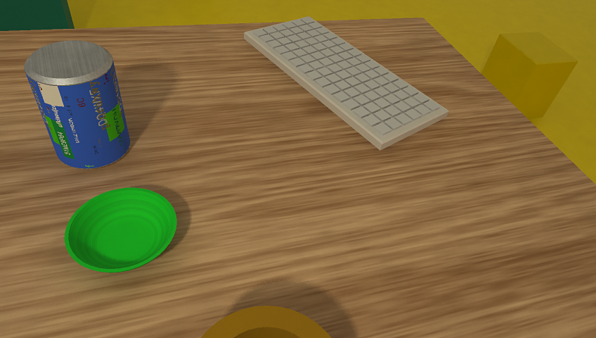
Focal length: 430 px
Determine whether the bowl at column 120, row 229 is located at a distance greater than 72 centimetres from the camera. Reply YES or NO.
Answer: NO
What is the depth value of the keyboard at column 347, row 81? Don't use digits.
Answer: fifty-nine centimetres
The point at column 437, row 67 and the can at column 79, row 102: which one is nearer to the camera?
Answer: the can at column 79, row 102
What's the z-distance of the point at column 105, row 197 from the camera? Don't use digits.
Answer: forty centimetres
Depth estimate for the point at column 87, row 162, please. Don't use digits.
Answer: forty-four centimetres
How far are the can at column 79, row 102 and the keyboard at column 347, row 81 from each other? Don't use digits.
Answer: thirty-four centimetres
